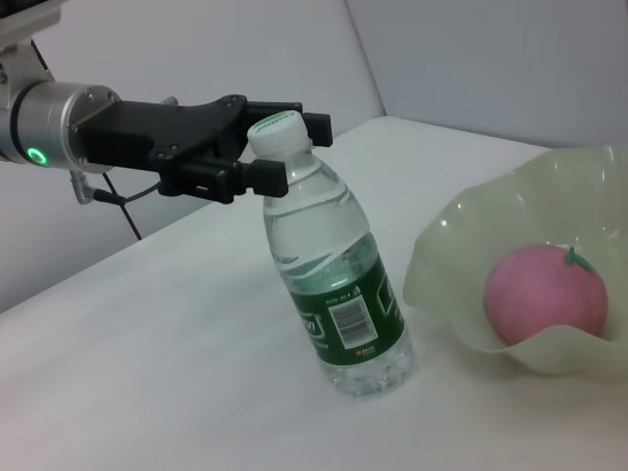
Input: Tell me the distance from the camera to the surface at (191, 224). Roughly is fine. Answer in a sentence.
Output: The camera is separated from the surface at (191, 224) by 81 centimeters.
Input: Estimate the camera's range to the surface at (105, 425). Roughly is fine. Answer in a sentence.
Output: From where the picture was taken, the surface at (105, 425) is about 51 centimeters away.
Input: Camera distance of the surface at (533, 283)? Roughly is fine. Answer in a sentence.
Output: The estimated depth of the surface at (533, 283) from the camera is 38 centimeters.
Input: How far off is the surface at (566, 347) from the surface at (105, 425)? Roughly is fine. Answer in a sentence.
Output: The distance separating the surface at (105, 425) and the surface at (566, 347) is roughly 33 centimeters.
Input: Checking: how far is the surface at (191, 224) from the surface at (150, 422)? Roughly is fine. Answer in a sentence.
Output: As the crow flies, the surface at (191, 224) to the surface at (150, 422) is 35 centimeters.
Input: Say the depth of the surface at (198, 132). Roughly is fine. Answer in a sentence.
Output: Seen from the camera, the surface at (198, 132) lies at a depth of 38 centimeters.
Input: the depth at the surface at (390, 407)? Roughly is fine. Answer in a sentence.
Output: The surface at (390, 407) appears at a camera distance of 42 centimeters.
